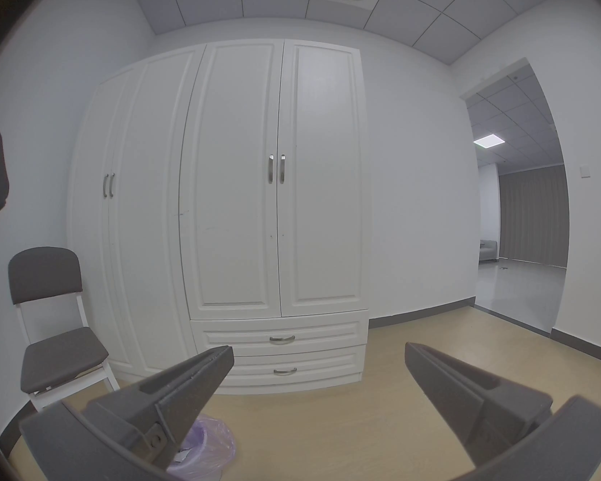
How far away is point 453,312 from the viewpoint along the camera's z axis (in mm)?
1435

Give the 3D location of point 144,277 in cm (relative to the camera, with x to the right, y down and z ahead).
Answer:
(-68.3, 14.9, 67.3)

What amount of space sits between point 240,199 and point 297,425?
3.152ft

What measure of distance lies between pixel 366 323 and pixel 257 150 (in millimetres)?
879

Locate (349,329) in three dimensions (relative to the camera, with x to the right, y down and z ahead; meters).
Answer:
(0.218, 0.400, 0.774)

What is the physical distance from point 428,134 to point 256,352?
6.830ft

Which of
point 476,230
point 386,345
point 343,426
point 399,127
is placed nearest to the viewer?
point 343,426

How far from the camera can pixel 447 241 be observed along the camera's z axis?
4.692 feet

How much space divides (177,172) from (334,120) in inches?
26.83

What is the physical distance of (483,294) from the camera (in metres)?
1.661

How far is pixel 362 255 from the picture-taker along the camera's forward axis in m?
0.769

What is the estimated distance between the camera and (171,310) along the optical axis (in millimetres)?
693

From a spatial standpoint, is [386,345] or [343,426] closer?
[343,426]

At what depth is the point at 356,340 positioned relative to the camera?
30.79 inches

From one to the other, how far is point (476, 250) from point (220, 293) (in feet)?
7.625

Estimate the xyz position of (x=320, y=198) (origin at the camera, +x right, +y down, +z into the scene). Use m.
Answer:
(0.077, -0.167, 0.740)

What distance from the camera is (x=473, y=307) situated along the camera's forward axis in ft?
4.738

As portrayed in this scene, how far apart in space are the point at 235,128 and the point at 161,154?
335 millimetres

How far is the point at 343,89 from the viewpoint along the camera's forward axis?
72.0cm

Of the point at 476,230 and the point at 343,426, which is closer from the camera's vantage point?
the point at 343,426

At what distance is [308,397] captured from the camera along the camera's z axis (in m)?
0.741

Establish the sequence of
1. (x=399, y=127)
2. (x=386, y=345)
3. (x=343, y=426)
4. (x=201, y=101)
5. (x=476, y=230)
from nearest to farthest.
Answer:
(x=343, y=426)
(x=201, y=101)
(x=386, y=345)
(x=399, y=127)
(x=476, y=230)

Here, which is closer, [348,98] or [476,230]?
[348,98]
